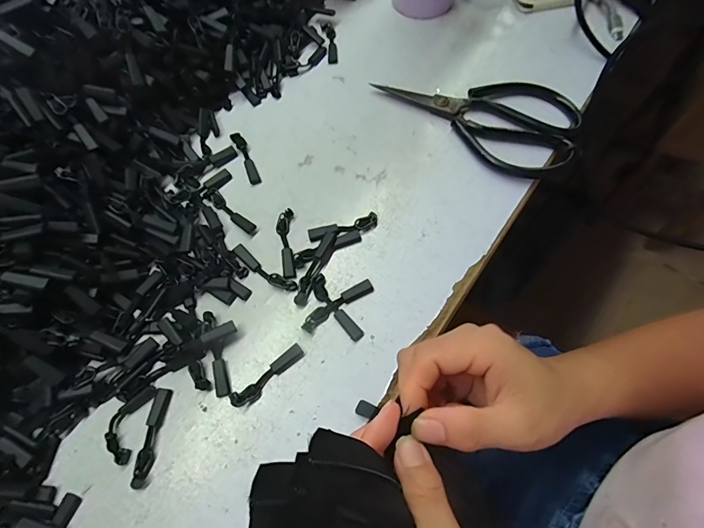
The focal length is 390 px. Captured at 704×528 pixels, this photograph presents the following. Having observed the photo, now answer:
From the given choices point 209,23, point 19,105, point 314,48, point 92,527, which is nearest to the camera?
point 92,527

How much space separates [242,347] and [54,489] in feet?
0.451

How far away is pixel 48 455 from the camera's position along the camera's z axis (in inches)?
9.61

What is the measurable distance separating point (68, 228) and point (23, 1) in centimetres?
16.9

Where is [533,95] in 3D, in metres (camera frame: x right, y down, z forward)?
(0.163, -0.151, 0.346)

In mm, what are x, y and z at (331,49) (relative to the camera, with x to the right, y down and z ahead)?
(-20, -211, 379)

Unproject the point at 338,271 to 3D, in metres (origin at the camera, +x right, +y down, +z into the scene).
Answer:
(-0.010, 0.006, 0.292)

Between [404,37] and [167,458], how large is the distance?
0.418m

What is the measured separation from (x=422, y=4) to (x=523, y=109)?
0.156 meters

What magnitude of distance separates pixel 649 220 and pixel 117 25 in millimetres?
1317

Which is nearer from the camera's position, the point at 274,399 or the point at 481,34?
the point at 274,399

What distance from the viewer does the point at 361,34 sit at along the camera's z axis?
0.389 m

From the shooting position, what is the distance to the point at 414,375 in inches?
8.11

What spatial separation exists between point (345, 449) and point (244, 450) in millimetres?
115

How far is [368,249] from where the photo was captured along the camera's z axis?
0.298 meters

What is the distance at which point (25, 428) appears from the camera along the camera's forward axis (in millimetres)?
246

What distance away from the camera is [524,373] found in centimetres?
20.4

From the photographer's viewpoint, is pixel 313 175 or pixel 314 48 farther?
pixel 314 48

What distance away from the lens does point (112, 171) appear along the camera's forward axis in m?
0.302

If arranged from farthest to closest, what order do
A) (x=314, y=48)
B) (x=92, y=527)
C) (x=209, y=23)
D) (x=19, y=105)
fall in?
(x=314, y=48), (x=209, y=23), (x=19, y=105), (x=92, y=527)

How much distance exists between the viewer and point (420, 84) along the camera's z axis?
36.0 cm

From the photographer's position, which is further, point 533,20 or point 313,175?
point 533,20

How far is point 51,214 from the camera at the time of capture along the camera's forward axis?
0.261m
